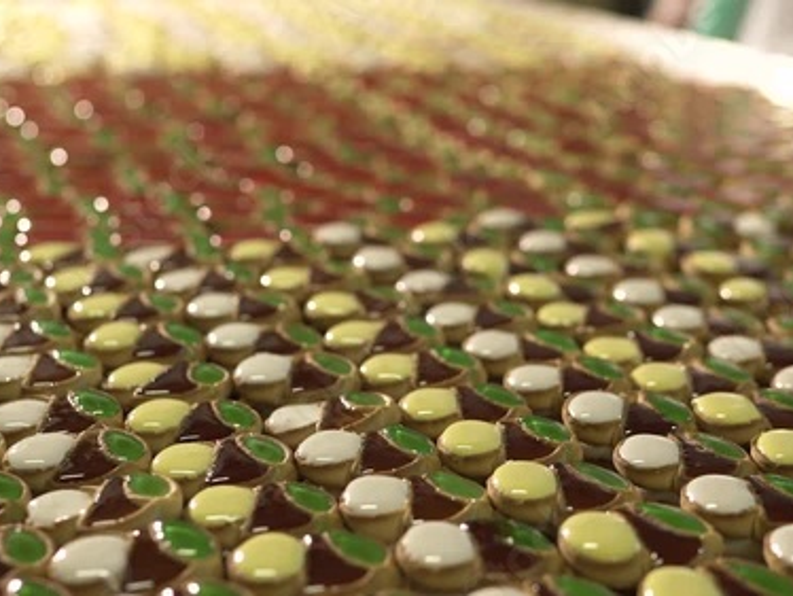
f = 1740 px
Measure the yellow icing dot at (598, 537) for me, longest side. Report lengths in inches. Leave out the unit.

0.9

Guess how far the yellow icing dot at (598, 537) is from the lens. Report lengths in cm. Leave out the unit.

49.3

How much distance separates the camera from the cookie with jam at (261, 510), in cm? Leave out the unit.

50.4

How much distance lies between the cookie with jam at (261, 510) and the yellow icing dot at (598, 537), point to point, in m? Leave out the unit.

0.097

